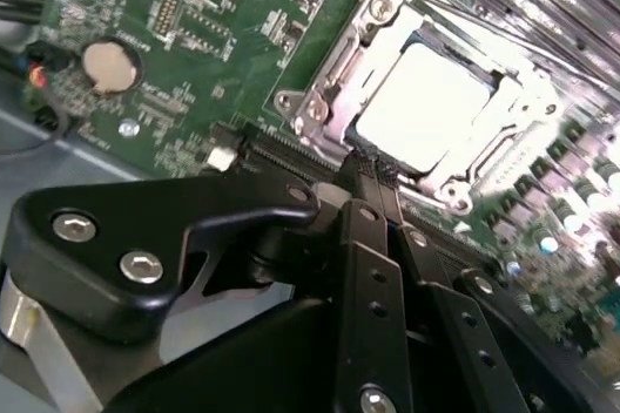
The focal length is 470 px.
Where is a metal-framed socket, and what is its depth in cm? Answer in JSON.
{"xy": [342, 46], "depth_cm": 17.6}
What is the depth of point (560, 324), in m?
0.26
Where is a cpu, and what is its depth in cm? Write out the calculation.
Position in the image: (424, 110)
Edges: (392, 156), (456, 62)
Span in the image = √((456 - 392)² + (156 - 62)²) = 114 px
Physical span ≈ 4.4 cm
Distance from the camera = focal length · physical span / span in the image = 470 · 4.4 / 114 = 18.1 cm
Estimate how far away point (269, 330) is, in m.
0.08
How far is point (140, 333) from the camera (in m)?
0.07
